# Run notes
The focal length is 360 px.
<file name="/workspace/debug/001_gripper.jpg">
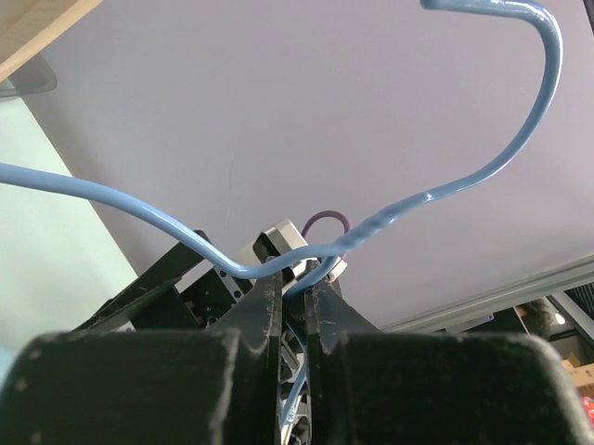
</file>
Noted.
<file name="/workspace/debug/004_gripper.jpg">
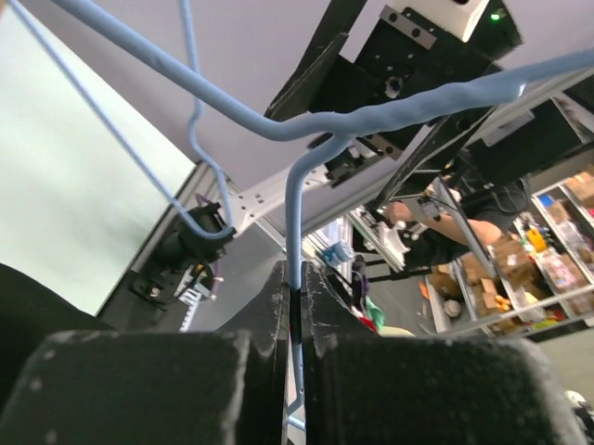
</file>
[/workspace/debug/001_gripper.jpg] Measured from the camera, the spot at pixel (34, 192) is 65.3 cm away.
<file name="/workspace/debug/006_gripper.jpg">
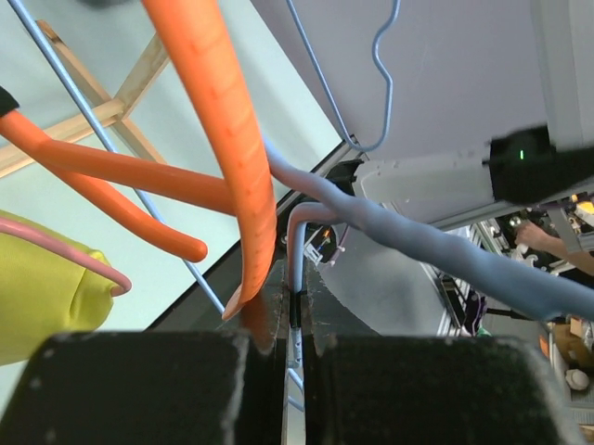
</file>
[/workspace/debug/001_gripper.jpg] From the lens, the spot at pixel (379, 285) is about 73.2 cm away.
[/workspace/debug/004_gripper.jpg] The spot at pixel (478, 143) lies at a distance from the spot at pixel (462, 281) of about 373.4 cm.
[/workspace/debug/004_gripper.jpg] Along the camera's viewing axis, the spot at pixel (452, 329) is 402.0 cm out.
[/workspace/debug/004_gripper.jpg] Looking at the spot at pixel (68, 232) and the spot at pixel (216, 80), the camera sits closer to the spot at pixel (68, 232).
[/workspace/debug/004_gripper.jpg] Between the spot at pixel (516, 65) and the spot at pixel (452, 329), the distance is 388.4 cm.
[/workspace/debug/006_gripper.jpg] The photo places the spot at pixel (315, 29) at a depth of 79.6 cm.
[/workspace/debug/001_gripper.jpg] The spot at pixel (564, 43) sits 54.1 cm from the camera.
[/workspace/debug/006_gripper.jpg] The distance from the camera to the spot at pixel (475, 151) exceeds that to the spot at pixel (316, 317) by 40.4 cm.
